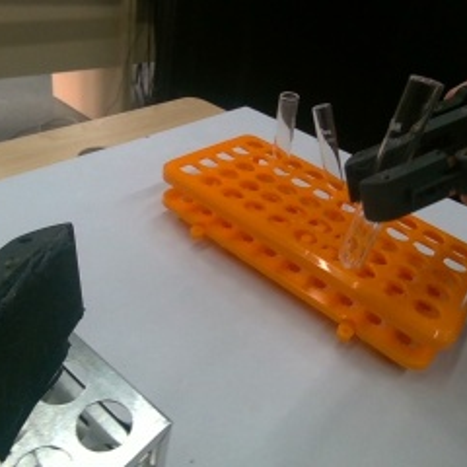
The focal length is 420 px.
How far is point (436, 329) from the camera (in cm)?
24.6
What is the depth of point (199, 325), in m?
0.281
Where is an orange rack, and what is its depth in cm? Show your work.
Position in the image: (257, 203)
Endpoints: (164, 171), (466, 322)
Apparent size = sqrt((466 - 164)^2 + (322 - 171)^2) = 338 px
Physical size: about 23.9 cm
Depth = focal length * physical size / apparent size = 420 * 23.9 / 338 = 29.7 cm
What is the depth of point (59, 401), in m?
0.147
